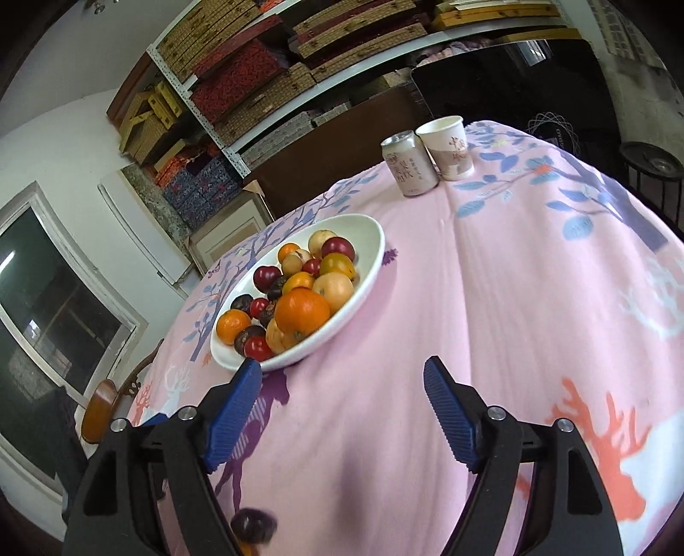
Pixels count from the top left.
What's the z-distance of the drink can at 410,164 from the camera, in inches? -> 13.0
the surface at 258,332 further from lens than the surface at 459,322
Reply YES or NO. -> YES
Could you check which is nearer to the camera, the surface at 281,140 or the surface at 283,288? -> surface at 283,288
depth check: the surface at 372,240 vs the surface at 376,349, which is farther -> surface at 372,240
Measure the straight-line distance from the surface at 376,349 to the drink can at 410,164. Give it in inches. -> 10.3
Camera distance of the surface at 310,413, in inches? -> 7.8
